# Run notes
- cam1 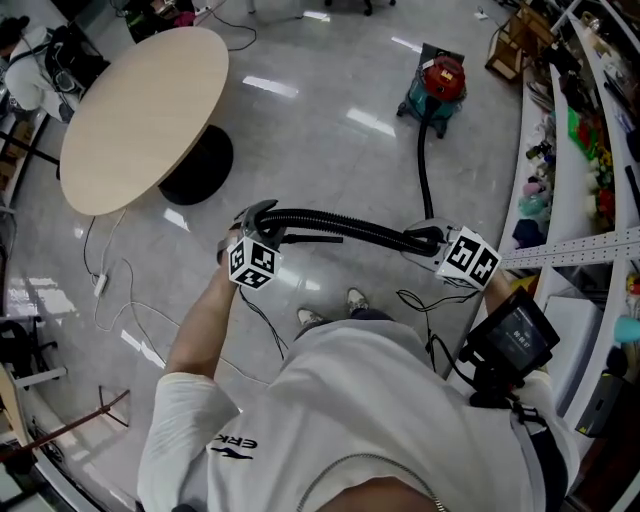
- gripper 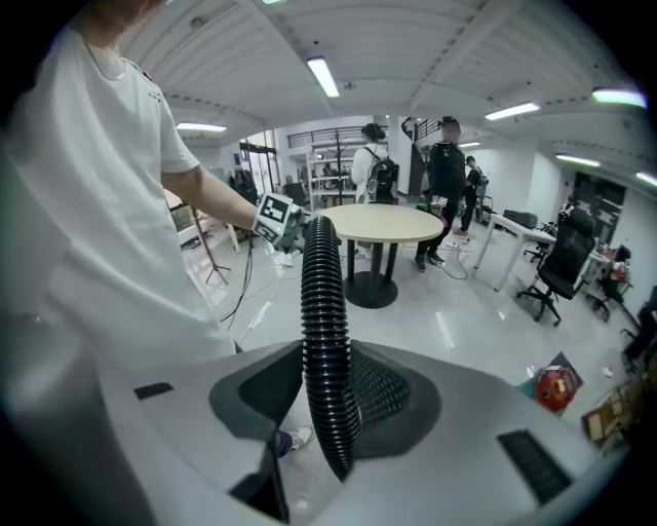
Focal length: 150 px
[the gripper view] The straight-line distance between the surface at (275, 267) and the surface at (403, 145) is 5.36 meters.
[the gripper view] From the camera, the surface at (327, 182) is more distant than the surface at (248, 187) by 1.50 meters.
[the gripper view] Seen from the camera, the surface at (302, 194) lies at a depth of 3.60 meters.
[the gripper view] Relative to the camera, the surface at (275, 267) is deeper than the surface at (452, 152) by 1.00 meters.
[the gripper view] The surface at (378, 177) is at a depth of 1.43 meters.
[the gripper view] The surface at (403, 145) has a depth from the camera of 3.95 meters.
